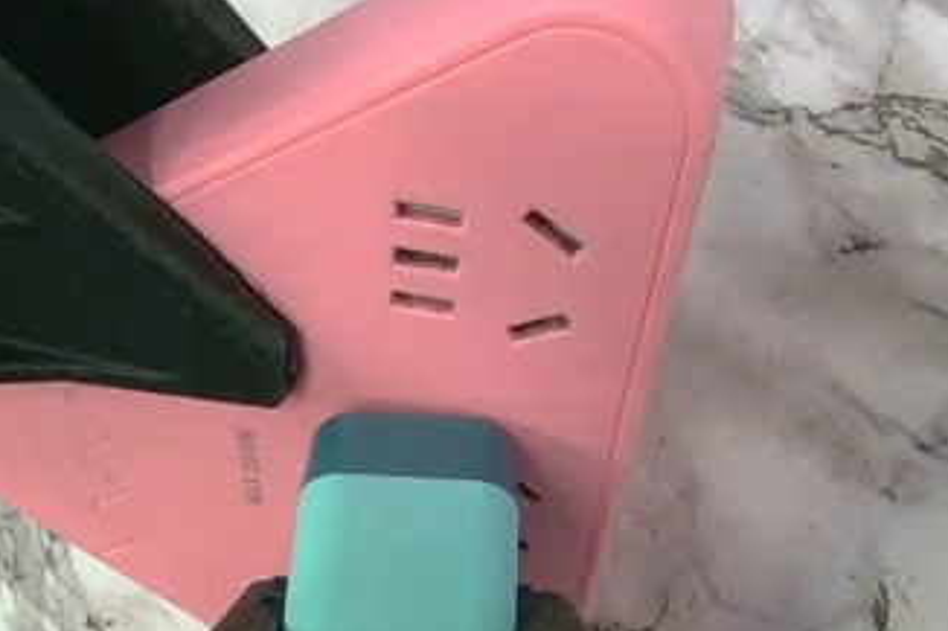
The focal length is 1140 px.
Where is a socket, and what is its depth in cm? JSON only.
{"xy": [455, 175], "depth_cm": 12.3}
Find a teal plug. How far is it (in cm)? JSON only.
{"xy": [405, 548], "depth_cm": 12.9}
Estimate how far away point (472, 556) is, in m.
0.129
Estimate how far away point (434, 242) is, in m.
0.129
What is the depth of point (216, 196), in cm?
13.1
